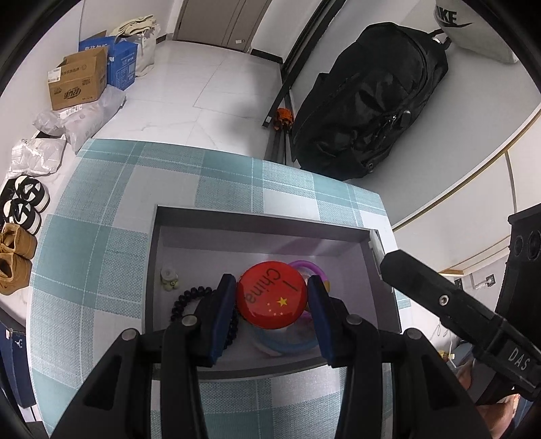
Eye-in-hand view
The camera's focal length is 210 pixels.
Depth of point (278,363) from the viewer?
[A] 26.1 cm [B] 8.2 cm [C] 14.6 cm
C
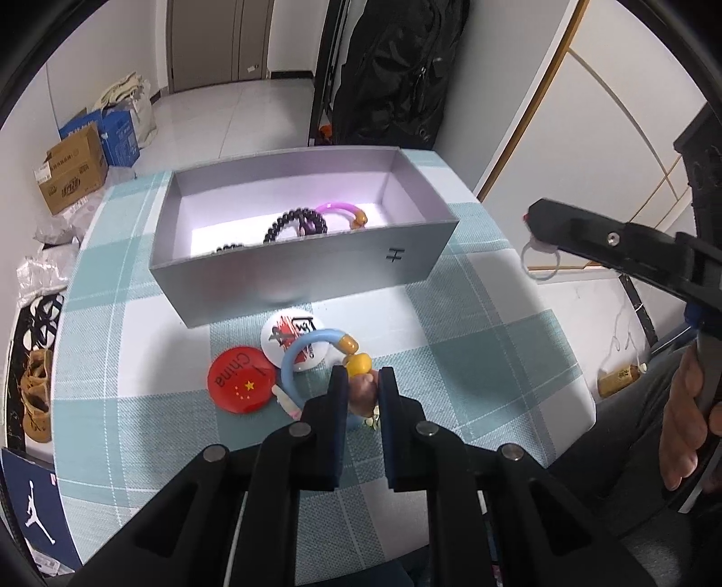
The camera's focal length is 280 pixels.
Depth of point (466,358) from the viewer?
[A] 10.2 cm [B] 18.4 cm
B
